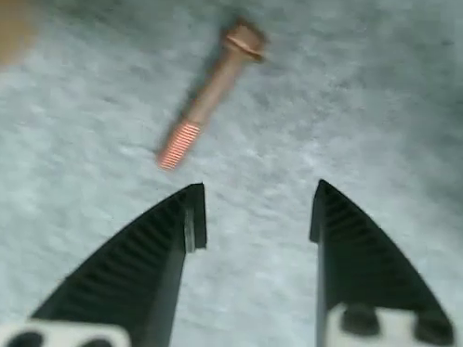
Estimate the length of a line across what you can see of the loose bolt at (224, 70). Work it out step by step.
Real size: about 6.5 cm
Edges: (166, 143), (256, 31)
Size in pixels = sqrt((256 - 166)^2 + (143 - 31)^2) = 144 px
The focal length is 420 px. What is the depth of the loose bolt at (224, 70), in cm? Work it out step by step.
Depth = focal length * real size / size in pixels = 420 * 6.5 / 144 = 19.0 cm
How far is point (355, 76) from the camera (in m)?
0.18
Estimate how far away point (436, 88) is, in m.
0.18
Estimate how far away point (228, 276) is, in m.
0.22
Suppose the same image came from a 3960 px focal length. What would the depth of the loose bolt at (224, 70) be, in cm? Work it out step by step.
Depth = focal length * real size / size in pixels = 3960 * 6.5 / 144 = 178.8 cm
